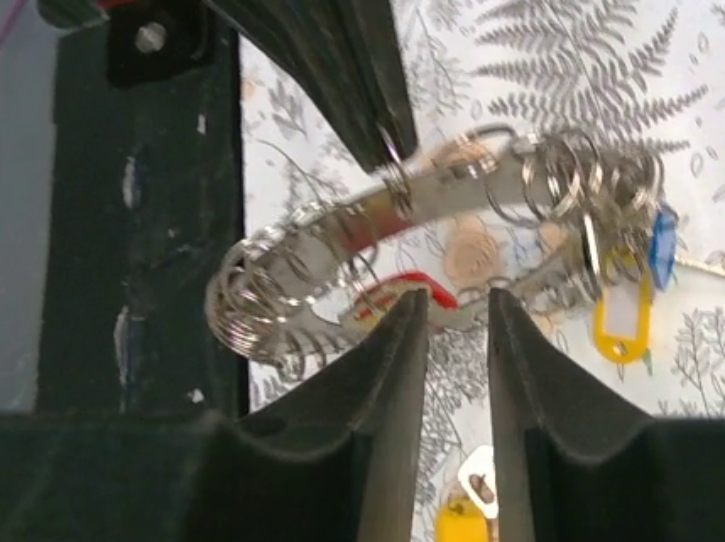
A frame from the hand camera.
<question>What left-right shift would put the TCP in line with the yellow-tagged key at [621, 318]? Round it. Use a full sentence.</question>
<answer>The arm's lateral step to align the jaws with the yellow-tagged key at [621, 318] is 3 in to the right.</answer>
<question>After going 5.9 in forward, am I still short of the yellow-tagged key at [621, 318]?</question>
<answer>No.</answer>
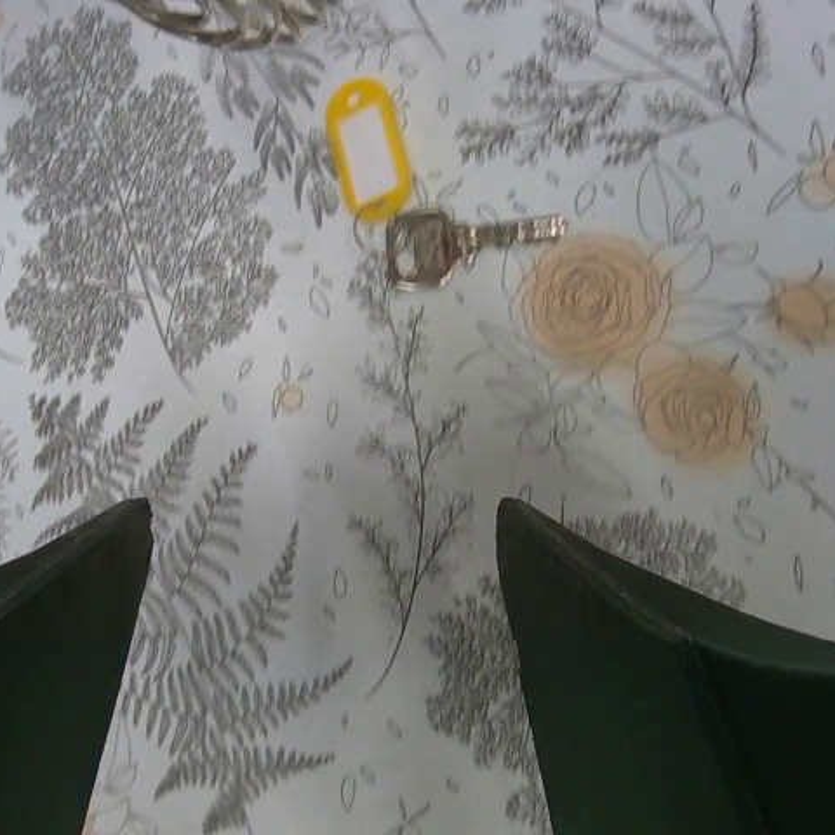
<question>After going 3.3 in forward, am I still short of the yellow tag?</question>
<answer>Yes.</answer>
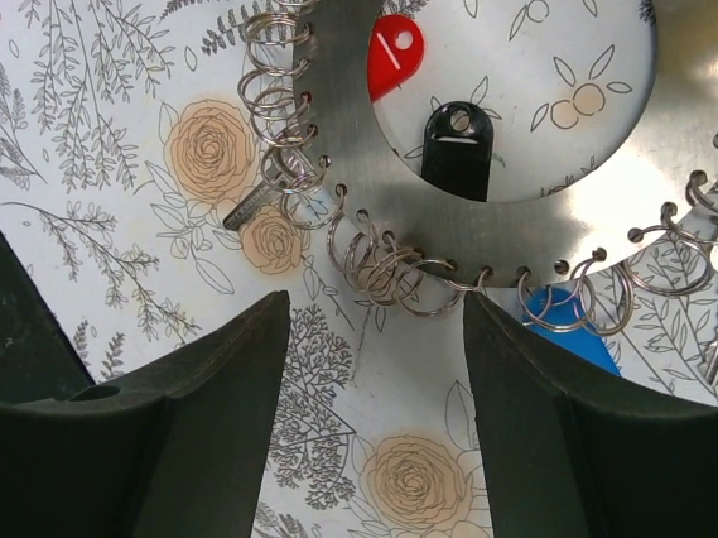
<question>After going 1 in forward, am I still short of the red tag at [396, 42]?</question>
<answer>Yes.</answer>
